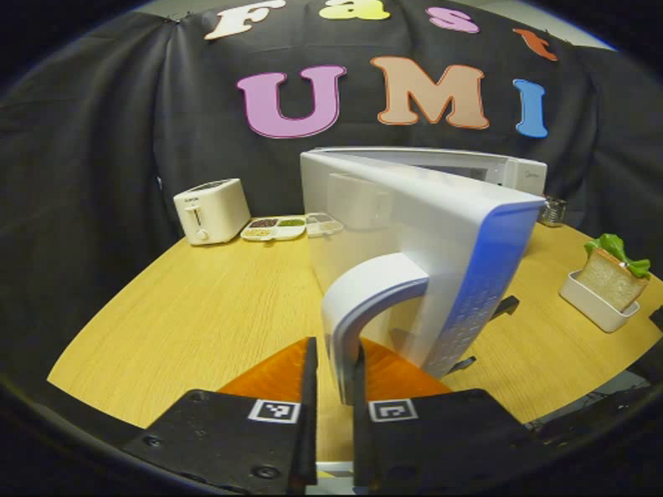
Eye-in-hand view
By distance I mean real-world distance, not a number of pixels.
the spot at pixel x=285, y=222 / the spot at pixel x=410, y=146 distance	441 mm
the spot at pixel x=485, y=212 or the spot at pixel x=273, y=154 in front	the spot at pixel x=485, y=212
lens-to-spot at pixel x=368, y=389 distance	90 mm
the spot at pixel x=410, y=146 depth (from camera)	709 mm
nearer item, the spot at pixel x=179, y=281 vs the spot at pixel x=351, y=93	the spot at pixel x=179, y=281
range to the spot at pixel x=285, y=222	709 mm
